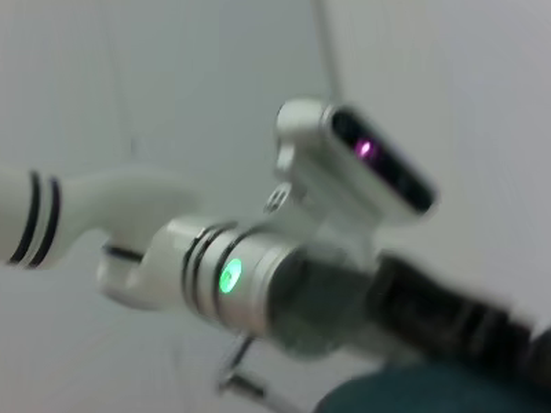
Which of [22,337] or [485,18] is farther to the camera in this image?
[22,337]

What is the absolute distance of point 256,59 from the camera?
133.5 cm

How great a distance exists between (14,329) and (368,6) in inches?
28.76

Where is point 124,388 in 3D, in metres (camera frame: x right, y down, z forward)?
(-0.243, 0.295, 1.328)

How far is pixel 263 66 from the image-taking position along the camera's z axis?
1336mm

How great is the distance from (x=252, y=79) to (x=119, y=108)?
0.217m

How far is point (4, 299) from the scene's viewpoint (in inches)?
51.22

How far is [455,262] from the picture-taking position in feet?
3.355

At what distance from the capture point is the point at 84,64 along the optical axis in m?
1.304

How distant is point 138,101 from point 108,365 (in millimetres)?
427

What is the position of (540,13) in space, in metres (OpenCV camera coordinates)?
(0.237, -0.174, 0.775)

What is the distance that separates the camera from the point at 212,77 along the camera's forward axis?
132.9 centimetres

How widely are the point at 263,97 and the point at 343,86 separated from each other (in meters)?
0.143

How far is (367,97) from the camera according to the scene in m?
1.180

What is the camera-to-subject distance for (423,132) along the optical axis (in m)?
1.037

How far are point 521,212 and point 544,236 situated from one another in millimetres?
40

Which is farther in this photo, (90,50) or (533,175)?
(90,50)

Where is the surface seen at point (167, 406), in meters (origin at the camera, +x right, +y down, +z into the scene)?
(-0.175, 0.325, 1.336)

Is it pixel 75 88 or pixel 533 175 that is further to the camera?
pixel 75 88

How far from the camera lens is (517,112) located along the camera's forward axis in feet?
2.752

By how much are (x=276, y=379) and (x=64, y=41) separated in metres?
0.632
